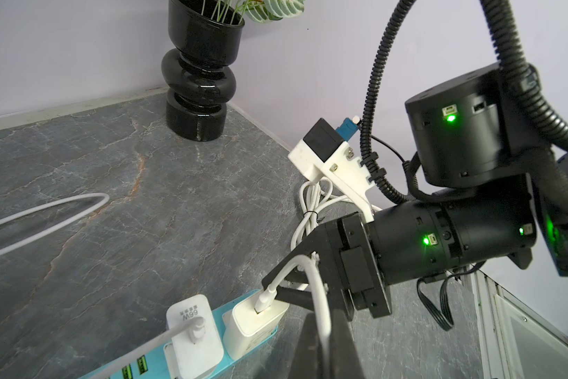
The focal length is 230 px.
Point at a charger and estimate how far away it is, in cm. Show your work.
Pixel: (249, 326)
Opposite edges: (238, 303), (265, 338)
Size in pixels = √((265 − 238)² + (338 − 303)²) = 44 px
Real size ≈ 3.7 cm
Distance = focal length × real size / size in pixels = 230 × 3.7 / 44 = 19.3 cm
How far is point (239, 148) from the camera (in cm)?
43.6
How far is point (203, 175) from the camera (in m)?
0.362
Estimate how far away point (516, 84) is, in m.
0.098
